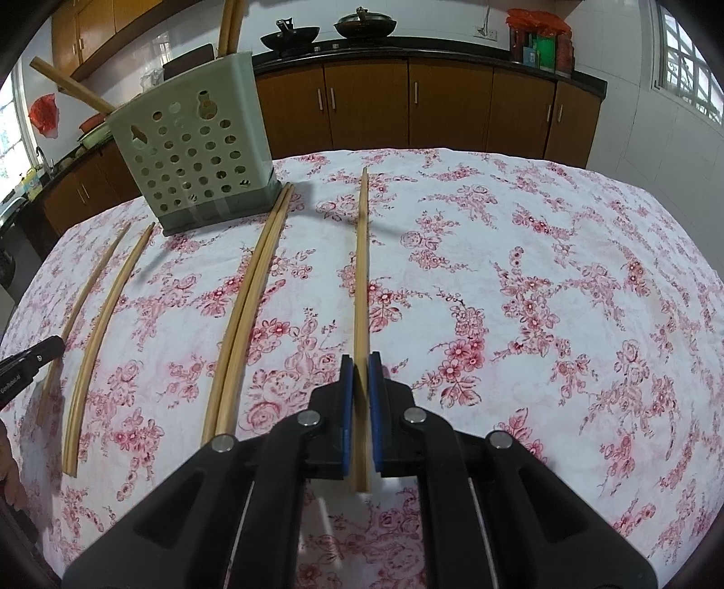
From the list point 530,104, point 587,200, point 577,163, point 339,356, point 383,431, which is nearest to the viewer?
point 383,431

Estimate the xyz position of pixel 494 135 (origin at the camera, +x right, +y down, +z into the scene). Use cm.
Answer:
(68.5, -81.4, 112.7)

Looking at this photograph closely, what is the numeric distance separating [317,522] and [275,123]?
4.666ft

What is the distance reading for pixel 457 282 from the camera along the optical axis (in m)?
0.161

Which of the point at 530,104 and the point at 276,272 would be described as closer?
the point at 276,272

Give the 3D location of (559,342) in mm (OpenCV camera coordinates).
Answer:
(113, 27, 125)

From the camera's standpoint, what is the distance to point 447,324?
0.465 feet

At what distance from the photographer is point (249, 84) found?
155 millimetres

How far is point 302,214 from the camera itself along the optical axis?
220 mm

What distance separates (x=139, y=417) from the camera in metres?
0.111

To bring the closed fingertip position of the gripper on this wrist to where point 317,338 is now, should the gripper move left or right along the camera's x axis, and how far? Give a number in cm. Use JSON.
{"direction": "left", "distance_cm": 2.3}

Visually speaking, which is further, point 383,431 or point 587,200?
point 587,200

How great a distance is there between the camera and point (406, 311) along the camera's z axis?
15.0 cm

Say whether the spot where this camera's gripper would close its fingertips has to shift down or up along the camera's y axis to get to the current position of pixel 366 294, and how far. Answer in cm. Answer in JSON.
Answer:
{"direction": "up", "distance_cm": 3.7}

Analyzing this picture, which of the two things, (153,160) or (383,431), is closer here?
(383,431)

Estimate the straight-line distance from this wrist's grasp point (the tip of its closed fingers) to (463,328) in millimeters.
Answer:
58

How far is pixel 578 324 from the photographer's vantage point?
13.1 centimetres

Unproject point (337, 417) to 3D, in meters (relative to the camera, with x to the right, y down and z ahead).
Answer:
(-0.007, 0.037, 0.079)

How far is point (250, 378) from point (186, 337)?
0.187ft

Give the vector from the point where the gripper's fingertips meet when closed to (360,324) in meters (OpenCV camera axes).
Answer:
(-0.001, -0.022, 0.015)

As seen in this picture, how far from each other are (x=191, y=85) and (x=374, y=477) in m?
0.258

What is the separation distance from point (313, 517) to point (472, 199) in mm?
253

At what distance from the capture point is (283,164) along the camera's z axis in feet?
0.969

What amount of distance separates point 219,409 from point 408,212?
18.9 cm

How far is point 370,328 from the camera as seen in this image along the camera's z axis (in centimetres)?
14.4

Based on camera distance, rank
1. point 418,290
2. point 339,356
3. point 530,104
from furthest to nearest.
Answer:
1. point 530,104
2. point 418,290
3. point 339,356

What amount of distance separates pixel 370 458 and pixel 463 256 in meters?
0.137
